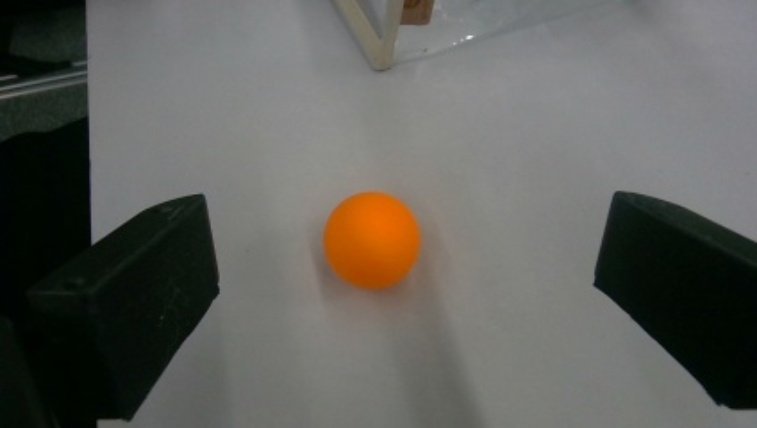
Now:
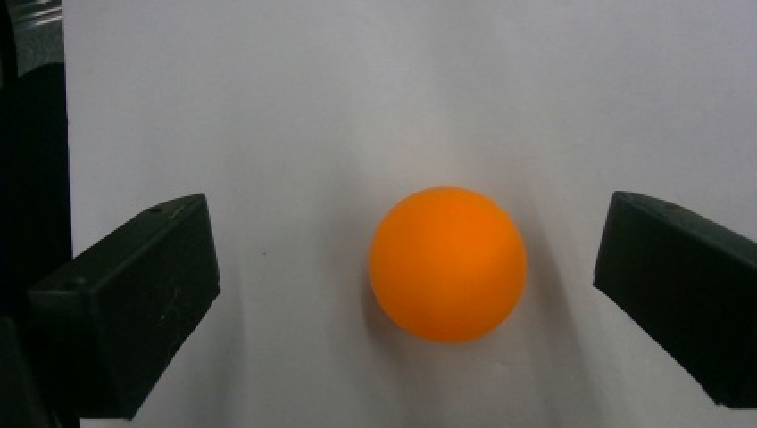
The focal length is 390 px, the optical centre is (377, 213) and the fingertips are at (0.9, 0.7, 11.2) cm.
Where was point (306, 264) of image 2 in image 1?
[278, 258]
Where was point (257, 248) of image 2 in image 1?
[241, 247]
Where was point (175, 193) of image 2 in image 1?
[176, 196]
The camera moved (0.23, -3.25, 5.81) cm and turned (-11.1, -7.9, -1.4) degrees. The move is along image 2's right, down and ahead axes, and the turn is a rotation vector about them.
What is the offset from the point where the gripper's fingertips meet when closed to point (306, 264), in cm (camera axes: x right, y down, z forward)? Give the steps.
Same point in image 1: (278, 258)
Lens distortion: small
Without the rotation = (278, 258) rotated by (11.1, 7.9, 1.4) degrees = (334, 180)
Disparity in y = 180 - 264 = -84 px
Pixels from centre = 180 - 213 = -33 px
Depth = (focal length · move down - pixels from centre · move ahead) / disparity = (390 · (-3.25) - (-33) · 5.81) / (-84) = (-1267.5 - (-191.73)) / (-84) = -1075.77 / (-84) = 12.8 cm
Right of the camera = (x - centre x) · depth / focal length = (306 - 377) · 12.8 / 390 = -2.3 cm
Down from the camera = (y - centre y) · depth / focal length = (264 - 213) · 12.8 / 390 = 1.7 cm
From the fingertips = (right, down, depth) - fingertips = (-2.3, 1.7, 12.8) - (0.9, 0.7, 11.2) = (-3.2, 1.0, 1.6) cm
Would the fingertips close on that exact spot? maybe
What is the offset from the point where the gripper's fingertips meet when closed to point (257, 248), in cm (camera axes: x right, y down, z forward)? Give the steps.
Same point in image 1: (241, 247)
Lens distortion: small
Without the rotation = (241, 247) rotated by (11.1, 7.9, 1.4) degrees = (299, 169)
Disparity in y = 169 - 248 = -79 px
Pixels from centre = 169 - 213 = -44 px
Depth = (focal length · move down - pixels from centre · move ahead) / disparity = (390 · (-3.25) - (-44) · 5.81) / (-79) = (-1267.5 - (-255.64)) / (-79) = -1011.86 / (-79) = 12.8 cm
Right of the camera = (x - centre x) · depth / focal length = (257 - 377) · 12.8 / 390 = -3.9 cm
Down from the camera = (y - centre y) · depth / focal length = (248 - 213) · 12.8 / 390 = 1.1 cm
From the fingertips = (right, down, depth) - fingertips = (-3.9, 1.1, 12.8) - (0.9, 0.7, 11.2) = (-4.8, 0.4, 1.6) cm
Would the fingertips close on that exact spot? maybe
